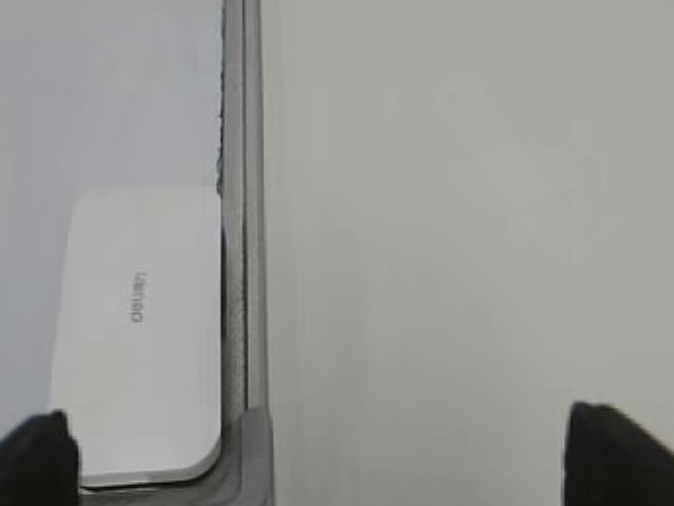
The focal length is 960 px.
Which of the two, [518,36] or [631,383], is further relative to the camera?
[518,36]

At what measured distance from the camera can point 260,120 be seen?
0.473 meters

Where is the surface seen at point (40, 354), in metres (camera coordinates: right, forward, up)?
(-0.119, 0.382, -0.041)

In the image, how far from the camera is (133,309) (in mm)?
364

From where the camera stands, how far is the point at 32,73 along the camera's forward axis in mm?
484

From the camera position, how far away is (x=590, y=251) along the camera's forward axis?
0.425 m

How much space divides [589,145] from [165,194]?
205mm

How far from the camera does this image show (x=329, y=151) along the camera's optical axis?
18.32 inches

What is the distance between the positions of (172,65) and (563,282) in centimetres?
22.2

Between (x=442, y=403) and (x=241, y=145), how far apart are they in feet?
0.523

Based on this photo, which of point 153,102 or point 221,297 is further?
point 153,102

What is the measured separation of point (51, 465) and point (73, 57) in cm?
41.7

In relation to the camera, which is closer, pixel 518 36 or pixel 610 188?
pixel 610 188

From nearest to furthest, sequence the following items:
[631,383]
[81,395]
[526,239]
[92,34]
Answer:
[81,395] < [631,383] < [526,239] < [92,34]

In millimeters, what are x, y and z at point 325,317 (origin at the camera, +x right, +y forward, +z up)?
(-5, 404, -27)

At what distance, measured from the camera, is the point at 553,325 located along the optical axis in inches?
15.78

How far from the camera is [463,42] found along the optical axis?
515 mm

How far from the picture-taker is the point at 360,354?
393 mm

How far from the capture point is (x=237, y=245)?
41.2 centimetres

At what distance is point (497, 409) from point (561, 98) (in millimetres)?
184

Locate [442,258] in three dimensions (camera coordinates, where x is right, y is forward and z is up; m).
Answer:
(0.047, 0.424, -0.003)

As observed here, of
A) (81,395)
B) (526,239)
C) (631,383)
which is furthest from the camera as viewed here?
(526,239)

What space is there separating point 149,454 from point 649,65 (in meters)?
0.330
